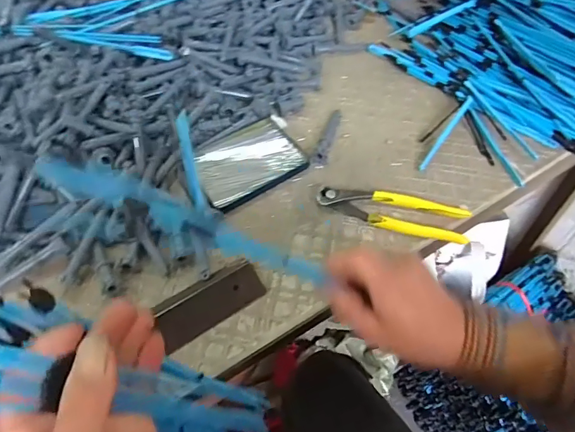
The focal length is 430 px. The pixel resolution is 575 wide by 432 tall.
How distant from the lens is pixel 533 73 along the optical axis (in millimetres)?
526

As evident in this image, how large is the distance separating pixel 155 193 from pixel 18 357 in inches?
10.03

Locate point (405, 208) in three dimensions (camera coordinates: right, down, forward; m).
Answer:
(0.132, -0.008, 0.471)

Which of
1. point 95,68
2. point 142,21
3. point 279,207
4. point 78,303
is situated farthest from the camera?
point 142,21

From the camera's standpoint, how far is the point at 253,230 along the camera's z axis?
46.6 cm

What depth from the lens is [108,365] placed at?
0.725 feet

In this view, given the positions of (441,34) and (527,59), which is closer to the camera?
(527,59)

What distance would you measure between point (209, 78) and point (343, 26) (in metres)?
0.25

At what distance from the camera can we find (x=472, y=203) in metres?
0.48

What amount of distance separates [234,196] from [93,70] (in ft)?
0.77

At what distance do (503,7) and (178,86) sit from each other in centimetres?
46.1

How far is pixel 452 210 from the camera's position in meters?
0.46

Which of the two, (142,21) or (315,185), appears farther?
(142,21)

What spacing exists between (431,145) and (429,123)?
1.86 inches

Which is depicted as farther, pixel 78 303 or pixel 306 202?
pixel 306 202

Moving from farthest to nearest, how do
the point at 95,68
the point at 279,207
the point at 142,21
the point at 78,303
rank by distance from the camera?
the point at 142,21 → the point at 95,68 → the point at 279,207 → the point at 78,303

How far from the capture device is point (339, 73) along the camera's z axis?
24.48 inches

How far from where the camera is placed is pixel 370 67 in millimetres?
625

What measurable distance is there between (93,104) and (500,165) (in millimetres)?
485

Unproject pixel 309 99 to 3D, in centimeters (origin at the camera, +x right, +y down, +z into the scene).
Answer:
(3.0, -15.9, 58.6)

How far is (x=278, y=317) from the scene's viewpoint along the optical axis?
411mm

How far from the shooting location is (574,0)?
1.681 ft

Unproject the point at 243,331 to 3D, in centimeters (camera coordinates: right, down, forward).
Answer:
(-3.9, 10.7, 40.2)
